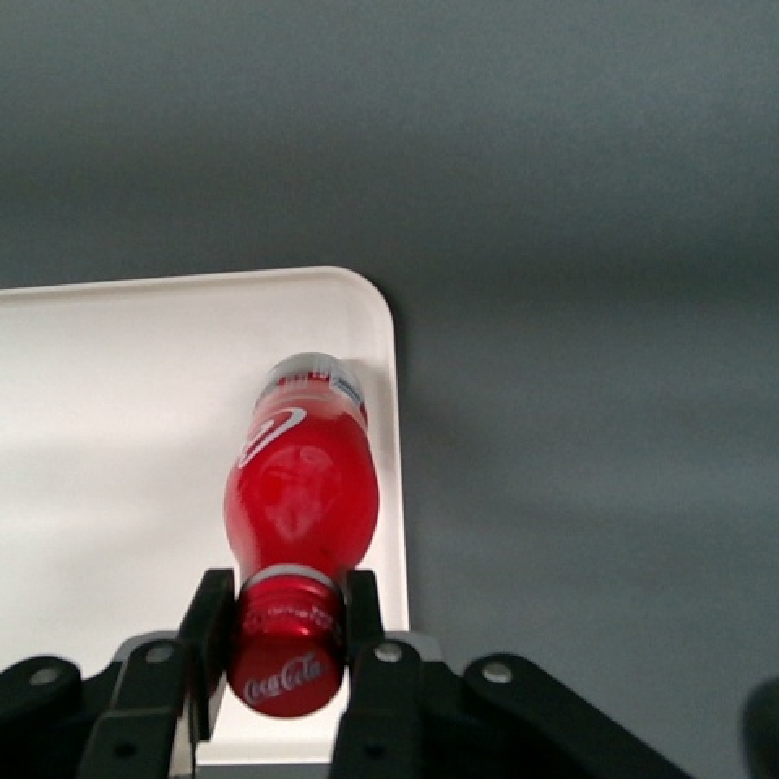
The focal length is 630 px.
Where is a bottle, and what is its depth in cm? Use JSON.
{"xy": [301, 487], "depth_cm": 17.5}
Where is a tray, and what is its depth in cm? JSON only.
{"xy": [5, 471], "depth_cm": 35.1}
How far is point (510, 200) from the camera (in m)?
0.332
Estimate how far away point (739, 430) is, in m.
0.331
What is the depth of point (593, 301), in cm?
33.2
